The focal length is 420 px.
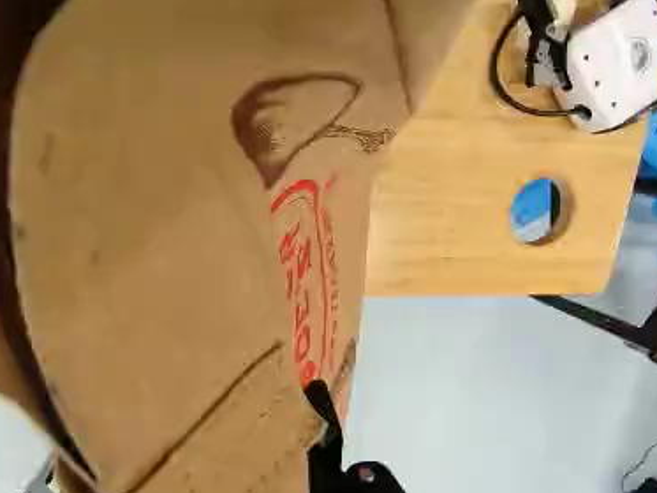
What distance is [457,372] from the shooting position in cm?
139.7

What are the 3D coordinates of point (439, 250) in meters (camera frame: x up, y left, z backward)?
(-0.007, -0.127, -0.514)

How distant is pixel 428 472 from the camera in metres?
1.453

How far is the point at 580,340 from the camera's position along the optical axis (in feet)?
4.837

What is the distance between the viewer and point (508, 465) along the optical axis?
1.518 m

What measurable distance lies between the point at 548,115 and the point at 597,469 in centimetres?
168.1

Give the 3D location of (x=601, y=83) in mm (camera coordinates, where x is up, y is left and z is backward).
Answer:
(152, -257, -454)

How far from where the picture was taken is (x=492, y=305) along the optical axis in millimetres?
1374

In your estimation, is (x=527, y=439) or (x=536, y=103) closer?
(x=536, y=103)

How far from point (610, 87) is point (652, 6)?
0.280 feet

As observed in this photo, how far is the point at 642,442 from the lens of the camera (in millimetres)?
1632

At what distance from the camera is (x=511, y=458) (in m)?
1.515

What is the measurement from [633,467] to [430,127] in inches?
72.55

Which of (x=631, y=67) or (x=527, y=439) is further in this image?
(x=527, y=439)

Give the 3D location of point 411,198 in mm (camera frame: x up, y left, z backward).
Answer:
(52, -89, -493)

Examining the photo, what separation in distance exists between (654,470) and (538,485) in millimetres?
495

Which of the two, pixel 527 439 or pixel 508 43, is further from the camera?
pixel 527 439

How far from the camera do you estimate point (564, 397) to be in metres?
1.510

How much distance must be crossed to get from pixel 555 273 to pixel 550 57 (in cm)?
24.6

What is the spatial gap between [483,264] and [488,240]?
30 mm

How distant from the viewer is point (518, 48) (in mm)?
488
